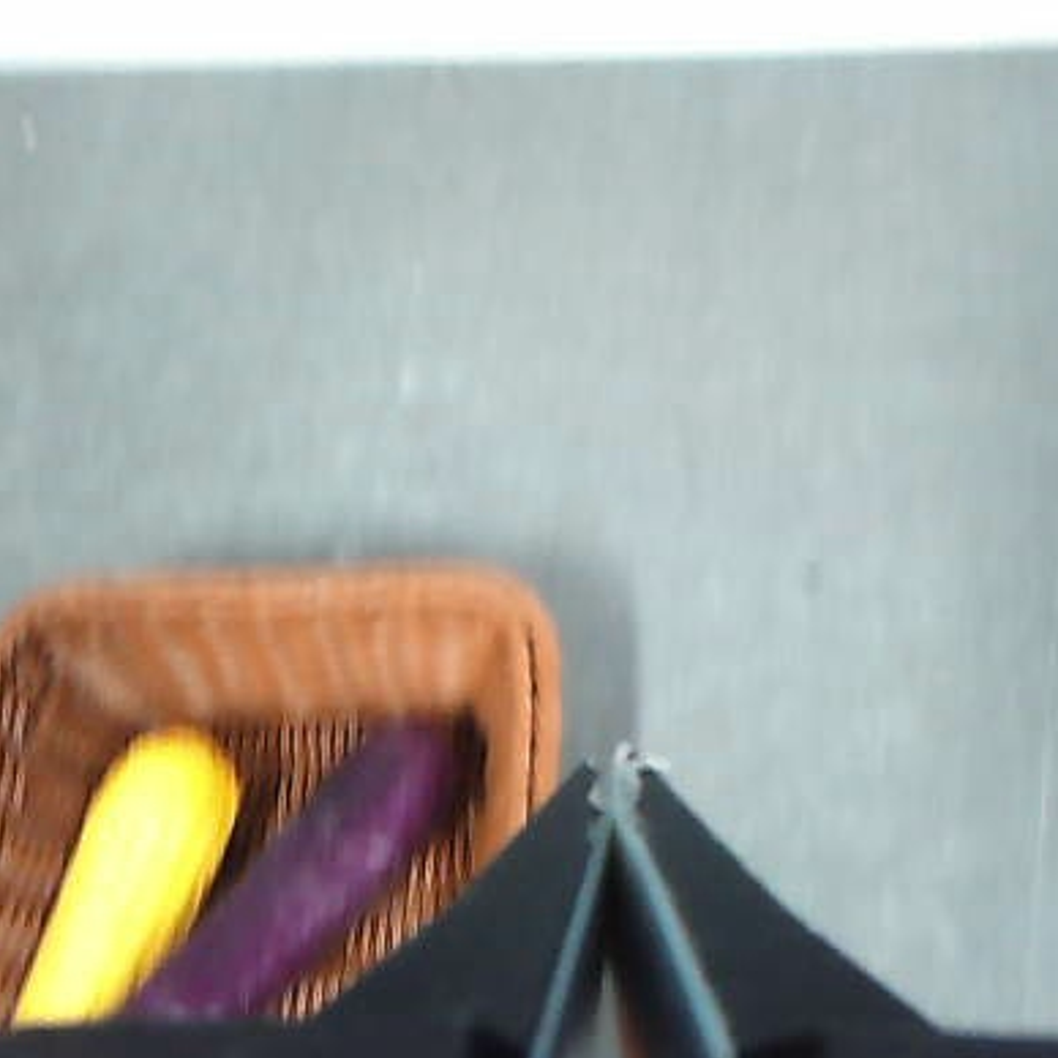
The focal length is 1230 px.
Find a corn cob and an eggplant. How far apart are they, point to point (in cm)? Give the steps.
Corn cob: at (132, 868), depth ≈ 37.4 cm
Eggplant: at (312, 868), depth ≈ 37.4 cm
Offset in the image plane ≈ 5.4 cm
Depth offset = 37.4 - 37.4 = 0.0 cm
Distance = sqrt(offset in the image plane^2 + depth offset^2) = sqrt(5.4^2 + 0.0^2) = 5.4 cm
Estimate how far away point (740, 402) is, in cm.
50.4
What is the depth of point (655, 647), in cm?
45.8
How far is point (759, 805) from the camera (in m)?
0.431
